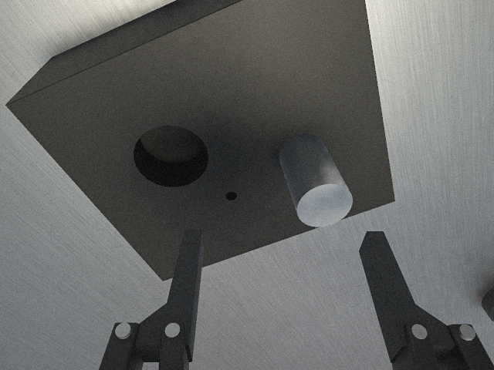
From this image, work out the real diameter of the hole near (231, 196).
0.3 inches
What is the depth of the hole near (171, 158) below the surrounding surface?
1.1 inches
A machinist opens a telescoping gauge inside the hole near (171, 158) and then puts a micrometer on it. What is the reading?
1.7 inches
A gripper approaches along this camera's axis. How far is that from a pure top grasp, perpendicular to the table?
38 degrees
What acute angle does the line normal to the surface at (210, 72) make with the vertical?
0 degrees
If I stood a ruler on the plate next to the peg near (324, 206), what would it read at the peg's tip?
1.9 inches
